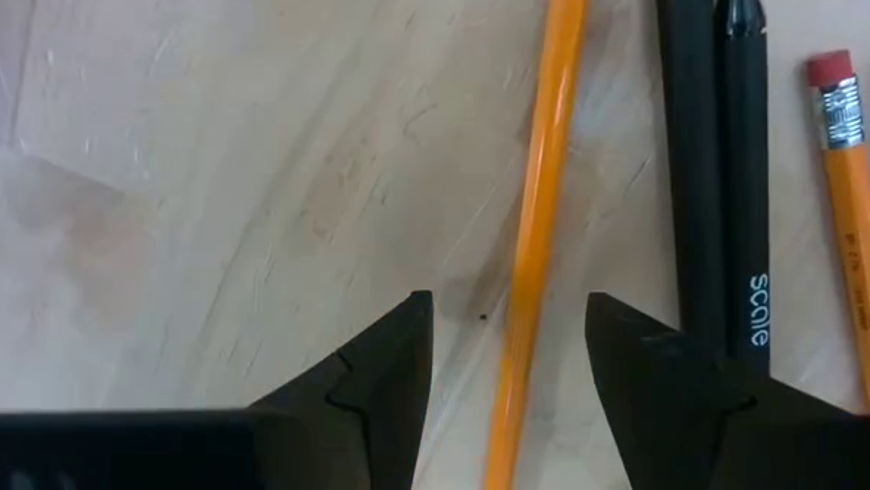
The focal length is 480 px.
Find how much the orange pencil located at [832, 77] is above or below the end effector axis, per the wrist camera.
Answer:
2.0 in up
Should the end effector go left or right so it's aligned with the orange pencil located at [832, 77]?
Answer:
Right
